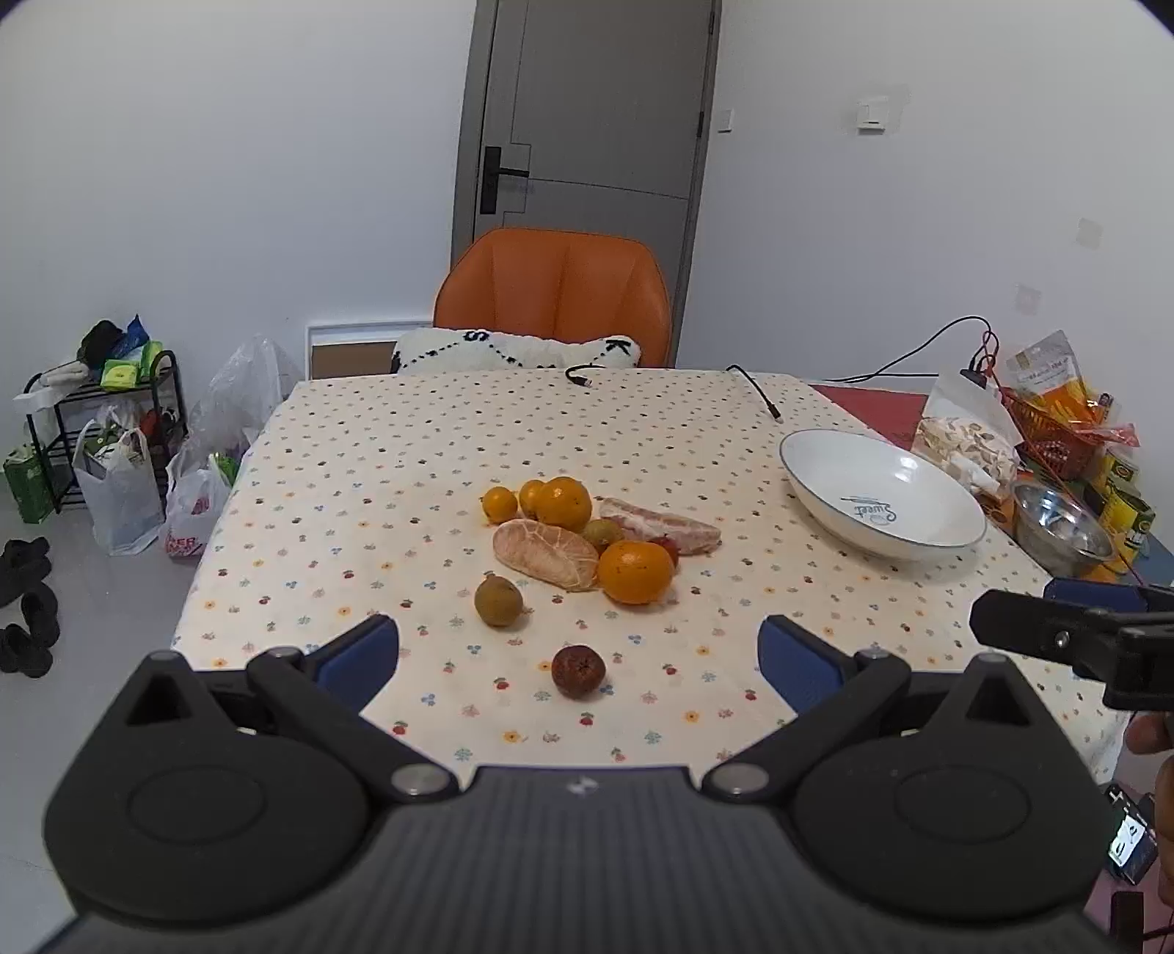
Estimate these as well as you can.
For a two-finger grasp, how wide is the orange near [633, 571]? Roughly 4.5cm.
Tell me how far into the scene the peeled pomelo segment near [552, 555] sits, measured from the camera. It's roughly 34.1cm from the lens.
